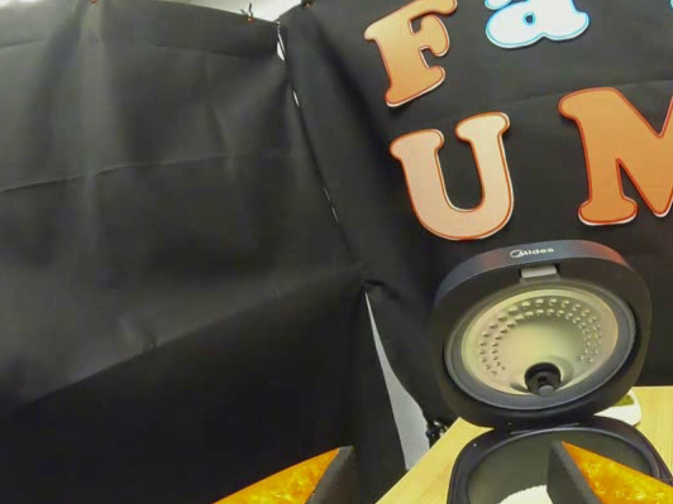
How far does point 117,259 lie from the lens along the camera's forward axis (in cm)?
68.0

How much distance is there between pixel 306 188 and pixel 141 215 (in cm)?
52.7

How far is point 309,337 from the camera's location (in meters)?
1.020

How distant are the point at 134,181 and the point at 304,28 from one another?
0.829 metres

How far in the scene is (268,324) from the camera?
3.044ft

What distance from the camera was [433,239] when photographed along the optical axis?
3.430ft

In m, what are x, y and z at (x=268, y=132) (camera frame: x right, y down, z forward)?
(-0.206, -0.381, 1.094)

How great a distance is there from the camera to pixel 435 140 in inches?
36.23

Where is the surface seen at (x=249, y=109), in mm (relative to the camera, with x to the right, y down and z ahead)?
(-261, -447, 1054)

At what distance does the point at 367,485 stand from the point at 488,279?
3.739 feet

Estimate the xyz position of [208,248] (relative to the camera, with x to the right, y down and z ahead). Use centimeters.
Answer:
(-28.2, -1.3, 85.3)

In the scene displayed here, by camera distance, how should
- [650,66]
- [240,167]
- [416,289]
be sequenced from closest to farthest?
[650,66], [240,167], [416,289]

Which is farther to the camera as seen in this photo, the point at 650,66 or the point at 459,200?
the point at 459,200

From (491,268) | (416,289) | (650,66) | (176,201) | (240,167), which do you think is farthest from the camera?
(416,289)

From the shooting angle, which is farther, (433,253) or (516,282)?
(433,253)

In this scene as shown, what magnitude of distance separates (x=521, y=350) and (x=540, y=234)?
0.464 meters

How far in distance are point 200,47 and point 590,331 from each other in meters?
1.147

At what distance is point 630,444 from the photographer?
0.298 metres

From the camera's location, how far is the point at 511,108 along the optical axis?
74.4 centimetres

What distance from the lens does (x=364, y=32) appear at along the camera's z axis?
101.0 cm

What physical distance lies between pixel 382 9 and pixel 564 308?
3.464ft

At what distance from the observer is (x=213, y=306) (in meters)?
0.823

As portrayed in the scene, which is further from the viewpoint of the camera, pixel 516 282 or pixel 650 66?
pixel 650 66
